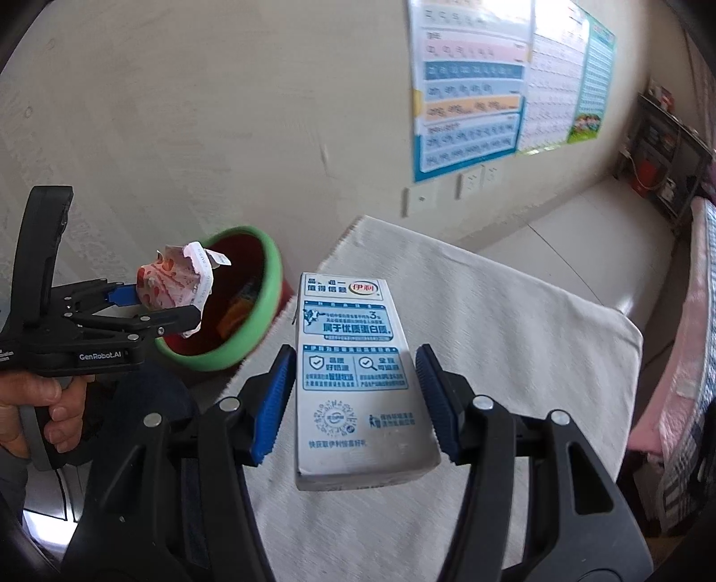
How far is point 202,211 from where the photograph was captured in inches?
16.60

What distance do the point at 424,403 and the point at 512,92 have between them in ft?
2.48

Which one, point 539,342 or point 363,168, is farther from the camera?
point 363,168

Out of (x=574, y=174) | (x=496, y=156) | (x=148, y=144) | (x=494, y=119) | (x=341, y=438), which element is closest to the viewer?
(x=341, y=438)

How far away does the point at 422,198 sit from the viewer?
64.9cm

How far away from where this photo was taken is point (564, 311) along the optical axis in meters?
0.31

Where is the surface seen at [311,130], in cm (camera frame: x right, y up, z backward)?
(-7.5, 25.2, -41.1)

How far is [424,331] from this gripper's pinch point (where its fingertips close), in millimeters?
222

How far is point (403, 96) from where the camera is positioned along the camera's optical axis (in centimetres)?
42.4

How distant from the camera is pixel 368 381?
0.342 feet

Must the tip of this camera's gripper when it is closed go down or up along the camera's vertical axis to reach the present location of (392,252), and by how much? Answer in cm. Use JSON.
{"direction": "up", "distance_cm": 7.9}

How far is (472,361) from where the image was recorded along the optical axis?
0.30 meters

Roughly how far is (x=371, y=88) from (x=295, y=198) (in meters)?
0.25

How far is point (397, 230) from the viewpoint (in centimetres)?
43.7

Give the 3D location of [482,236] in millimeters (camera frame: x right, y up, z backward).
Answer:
(459, 162, -917)

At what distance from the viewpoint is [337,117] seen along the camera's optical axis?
1.349ft

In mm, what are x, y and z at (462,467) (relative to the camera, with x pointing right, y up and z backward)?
(115, -201, -230)

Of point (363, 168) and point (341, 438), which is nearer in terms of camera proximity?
point (341, 438)

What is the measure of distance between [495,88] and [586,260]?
0.86m

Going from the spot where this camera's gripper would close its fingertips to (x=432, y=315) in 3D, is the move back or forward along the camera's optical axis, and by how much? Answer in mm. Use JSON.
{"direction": "forward", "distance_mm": 215}

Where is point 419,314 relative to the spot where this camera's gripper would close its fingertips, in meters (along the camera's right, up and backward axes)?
(0.082, -0.006, -0.219)

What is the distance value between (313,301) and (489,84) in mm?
652

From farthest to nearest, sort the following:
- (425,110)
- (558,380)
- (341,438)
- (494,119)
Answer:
1. (494,119)
2. (425,110)
3. (558,380)
4. (341,438)

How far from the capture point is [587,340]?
0.925 feet

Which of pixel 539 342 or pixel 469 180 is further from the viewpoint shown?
pixel 469 180

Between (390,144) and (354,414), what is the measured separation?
20.51 inches

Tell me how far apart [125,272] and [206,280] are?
427 mm
